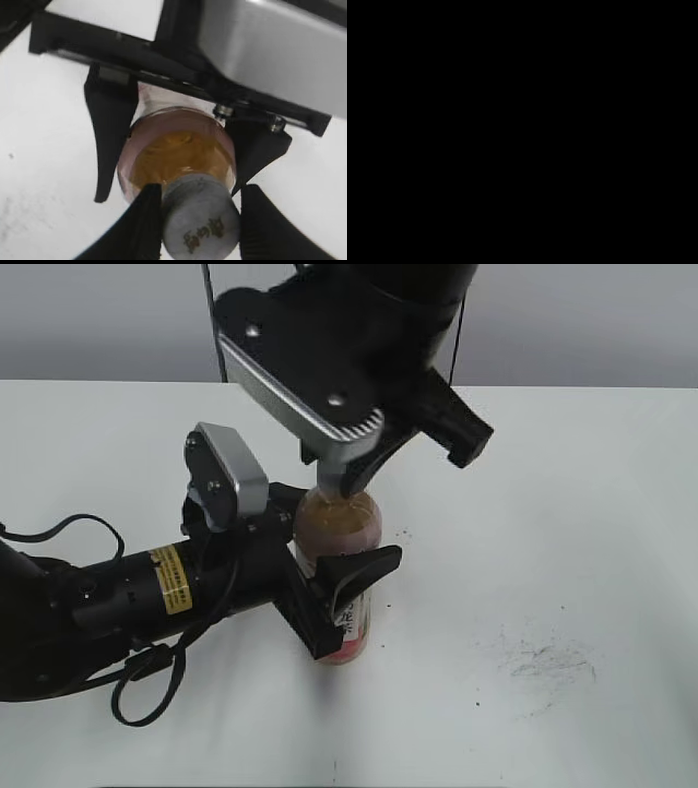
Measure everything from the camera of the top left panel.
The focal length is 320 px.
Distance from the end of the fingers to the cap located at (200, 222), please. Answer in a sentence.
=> The distance from the fingertips to the cap located at (200, 222) is 1.3 centimetres.
